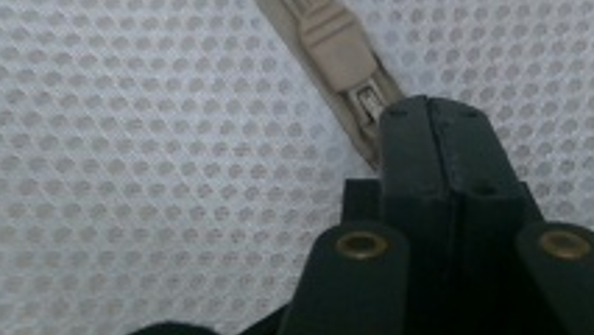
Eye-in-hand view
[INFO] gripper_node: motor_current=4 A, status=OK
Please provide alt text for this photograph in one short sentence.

A dark gripper reaches a beige zipper on white mesh fabric.

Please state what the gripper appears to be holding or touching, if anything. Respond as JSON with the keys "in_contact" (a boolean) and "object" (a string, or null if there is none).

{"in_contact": true, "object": "beige zipper"}

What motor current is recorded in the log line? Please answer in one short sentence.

The recorded motor current is 4 A.

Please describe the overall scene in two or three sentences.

A dark gripper with two brass-coloured fittings extends into view from the lower right. Its fingertips meet a beige strip with a zipper slider, which runs diagonally from the top of the view. The background is a white mesh material patterned with small holes.

what depth is the spot at pixel [85, 297] at
I need it in cm.

around 10.8 cm

